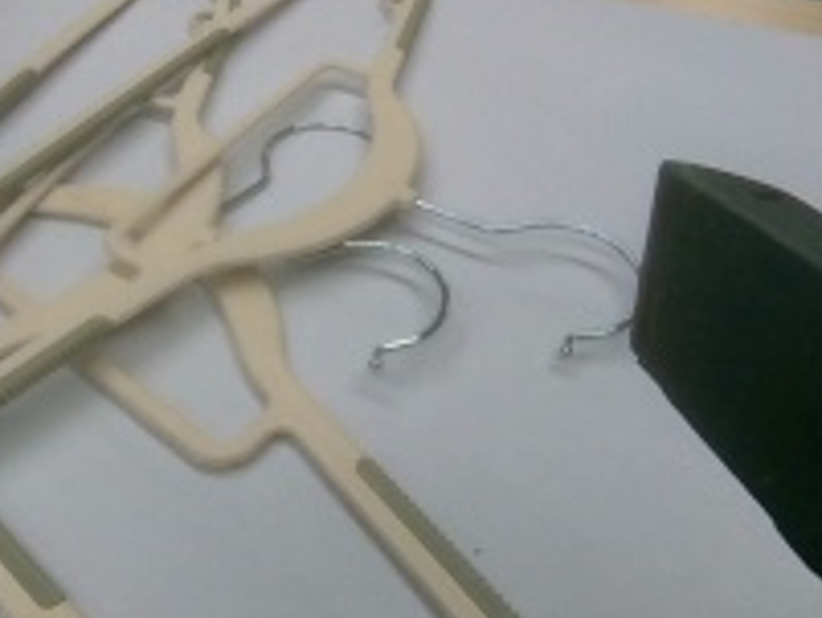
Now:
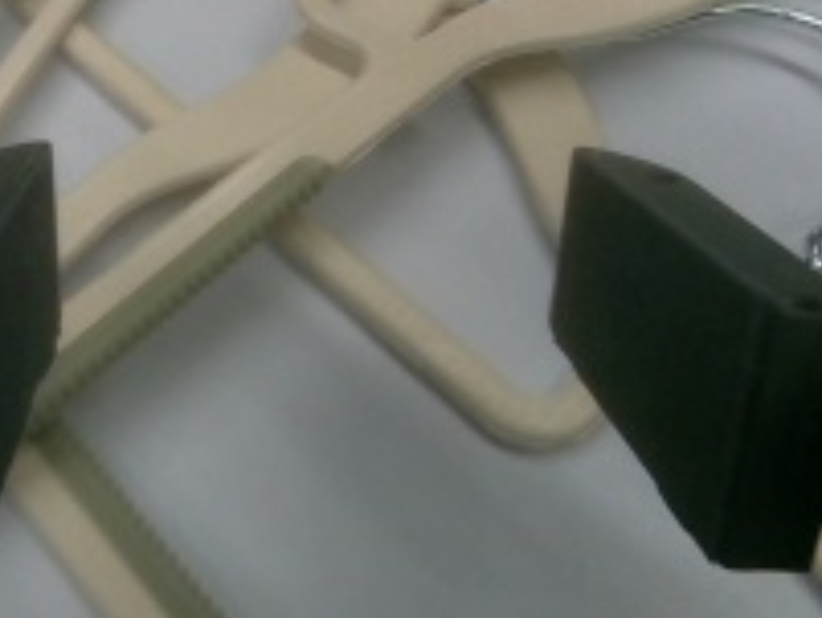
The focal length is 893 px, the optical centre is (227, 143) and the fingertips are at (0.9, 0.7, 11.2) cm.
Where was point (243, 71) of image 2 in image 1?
[73, 285]
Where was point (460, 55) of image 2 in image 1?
[195, 265]
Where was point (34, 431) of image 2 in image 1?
out of view
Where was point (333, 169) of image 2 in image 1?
[113, 323]
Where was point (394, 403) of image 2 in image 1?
[143, 452]
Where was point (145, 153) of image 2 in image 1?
[7, 327]
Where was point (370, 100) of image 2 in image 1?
[140, 289]
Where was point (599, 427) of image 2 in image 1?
[257, 453]
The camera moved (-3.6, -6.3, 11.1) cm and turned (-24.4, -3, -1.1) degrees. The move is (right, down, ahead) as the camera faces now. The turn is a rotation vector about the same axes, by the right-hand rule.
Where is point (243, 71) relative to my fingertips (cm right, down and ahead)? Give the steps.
In image 1: (73, 285)
Lens distortion: small
Corrected for the turn = (73, 285) rotated by (24.4, 3, 1.1) degrees = (119, -105)
Shift in y = -105 - 71 = -176 px
Pixels from centre = -105 - 143 = -248 px
Depth = (focal length * move down - pixels from centre * move ahead) / shift = (893 * (-6.3) - (-248) * 11.1) / (-176) = (-5625.9 - (-2752.8)) / (-176) = -2873.1 / (-176) = 16.3 cm
Right of the camera = (x - centre x) * depth / focal length = (243 - 227) * 16.3 / 893 = 0.3 cm
Down from the camera = (y - centre y) * depth / focal length = (71 - 143) * 16.3 / 893 = -1.3 cm
From the fingertips = (right, down, depth) - fingertips = (0.3, -1.3, 16.3) - (0.9, 0.7, 11.2) = (-0.6, -2.0, 5.1) cm
If I closed now, would that point be between the fingertips? no
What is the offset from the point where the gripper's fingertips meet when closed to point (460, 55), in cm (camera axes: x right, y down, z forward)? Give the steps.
In image 1: (195, 265)
Lens distortion: small
Corrected for the turn = (195, 265) rotated by (24.4, 3, 1.1) degrees = (244, -124)
Shift in x = 244 - 460 = -216 px
Pixels from centre = 244 - 227 = 17 px
Depth = (focal length * move right - pixels from centre * move ahead) / shift = (893 * (-3.6) - 17 * 11.1) / (-216) = (-3214.8 - 188.7) / (-216) = -3403.5 / (-216) = 15.8 cm
Right of the camera = (x - centre x) * depth / focal length = (460 - 227) * 15.8 / 893 = 4.1 cm
Down from the camera = (y - centre y) * depth / focal length = (55 - 143) * 15.8 / 893 = -1.6 cm
From the fingertips = (right, down, depth) - fingertips = (4.1, -1.6, 15.8) - (0.9, 0.7, 11.2) = (3.2, -2.3, 4.6) cm
If I closed now, would that point be between the fingertips? no
